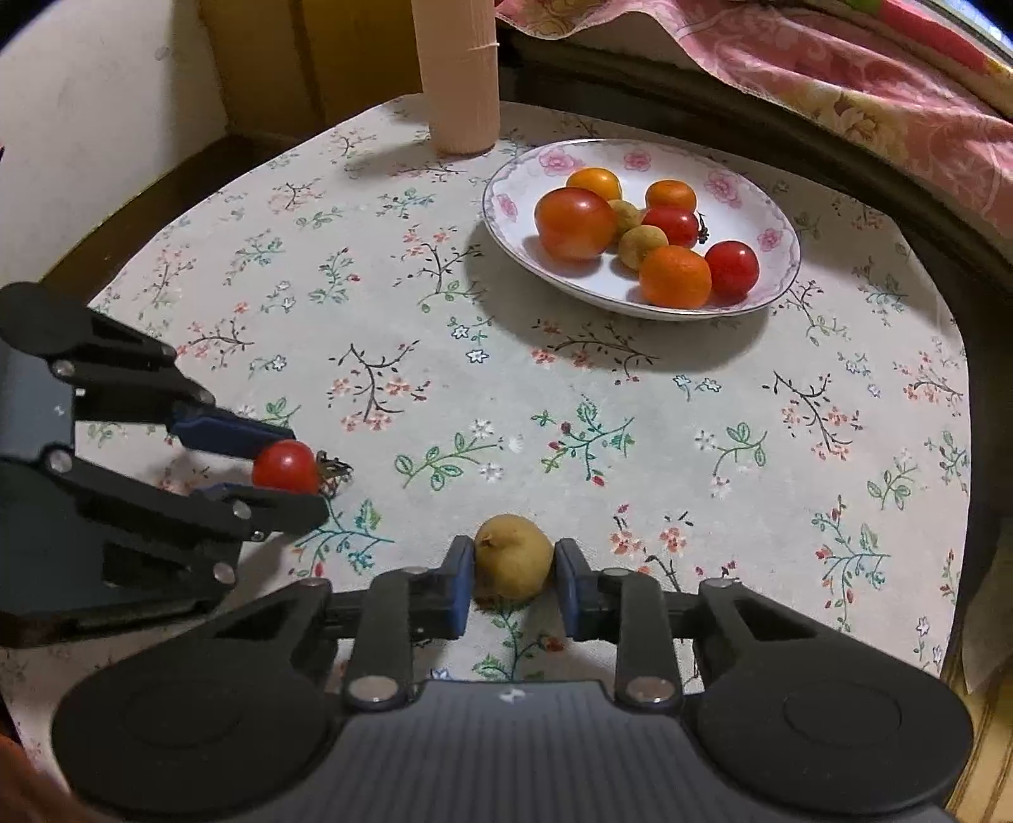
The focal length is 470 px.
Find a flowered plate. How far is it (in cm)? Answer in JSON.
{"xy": [769, 221], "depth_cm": 23.5}
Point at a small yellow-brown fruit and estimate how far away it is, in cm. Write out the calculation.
Position in the image: (513, 557)
Opposite edges: (513, 514), (515, 604)
Apparent size = sqrt((515 - 513)**2 + (604 - 514)**2) = 90 px
Physical size ~ 2.8 cm
Distance from the camera = focal length * physical size / apparent size = 470 * 2.8 / 90 = 14.6 cm
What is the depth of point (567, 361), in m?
0.217
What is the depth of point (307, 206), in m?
0.300
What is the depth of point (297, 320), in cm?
24.0
